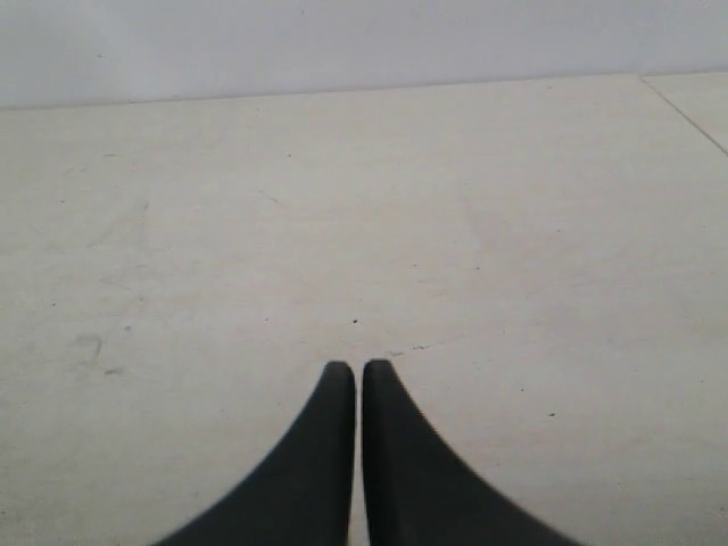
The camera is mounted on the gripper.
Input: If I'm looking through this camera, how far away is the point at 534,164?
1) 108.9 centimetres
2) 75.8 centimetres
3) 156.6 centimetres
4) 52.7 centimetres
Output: 4) 52.7 centimetres
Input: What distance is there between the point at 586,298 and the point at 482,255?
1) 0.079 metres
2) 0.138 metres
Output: 1) 0.079 metres
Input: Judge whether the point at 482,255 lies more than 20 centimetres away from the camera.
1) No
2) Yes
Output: 2) Yes
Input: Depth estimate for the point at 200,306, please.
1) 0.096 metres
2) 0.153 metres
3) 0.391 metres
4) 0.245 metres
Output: 3) 0.391 metres
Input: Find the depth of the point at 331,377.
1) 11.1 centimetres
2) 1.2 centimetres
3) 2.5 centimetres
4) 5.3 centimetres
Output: 1) 11.1 centimetres
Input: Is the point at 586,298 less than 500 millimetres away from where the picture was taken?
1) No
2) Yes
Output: 2) Yes
